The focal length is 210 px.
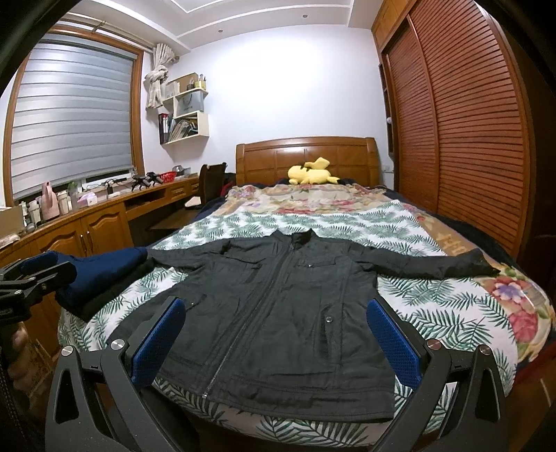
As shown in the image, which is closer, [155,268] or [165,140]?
[155,268]

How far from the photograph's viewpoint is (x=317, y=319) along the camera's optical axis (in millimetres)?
382

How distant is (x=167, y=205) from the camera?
1.720 metres

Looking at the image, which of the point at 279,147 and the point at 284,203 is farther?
the point at 279,147

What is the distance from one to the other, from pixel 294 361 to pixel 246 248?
47.8cm

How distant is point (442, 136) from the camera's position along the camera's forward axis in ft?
2.618

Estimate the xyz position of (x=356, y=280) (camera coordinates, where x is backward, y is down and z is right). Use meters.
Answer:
(-0.498, 0.106, 0.190)

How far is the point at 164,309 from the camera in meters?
0.095

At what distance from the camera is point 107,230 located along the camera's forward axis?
3.364 feet

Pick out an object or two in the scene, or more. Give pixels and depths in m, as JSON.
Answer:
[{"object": "bed", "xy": [434, 313], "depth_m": 0.342}]

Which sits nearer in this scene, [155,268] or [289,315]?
[289,315]

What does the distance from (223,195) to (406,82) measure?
1.724m

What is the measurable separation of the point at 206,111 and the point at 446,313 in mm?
2537

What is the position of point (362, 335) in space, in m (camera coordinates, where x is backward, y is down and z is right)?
(-0.323, 0.169, 0.145)

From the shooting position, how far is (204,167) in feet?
4.748

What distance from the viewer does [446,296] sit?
375 millimetres

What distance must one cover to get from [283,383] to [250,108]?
2.297 metres

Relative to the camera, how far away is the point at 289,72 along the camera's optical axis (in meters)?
1.765
